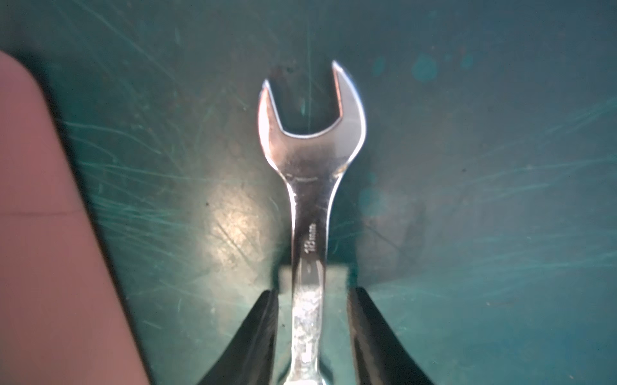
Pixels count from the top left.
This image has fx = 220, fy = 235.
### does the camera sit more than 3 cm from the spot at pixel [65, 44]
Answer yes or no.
yes

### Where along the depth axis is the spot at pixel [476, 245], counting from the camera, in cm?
It's 9.0 cm away.

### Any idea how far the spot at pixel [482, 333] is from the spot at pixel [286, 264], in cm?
10.5 cm or so.

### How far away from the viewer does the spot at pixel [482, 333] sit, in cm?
The spot at pixel [482, 333] sits about 10.8 cm away.

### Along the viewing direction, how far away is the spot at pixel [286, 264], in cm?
About 9.1 cm.

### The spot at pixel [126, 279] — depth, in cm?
I'd say 9.2 cm.

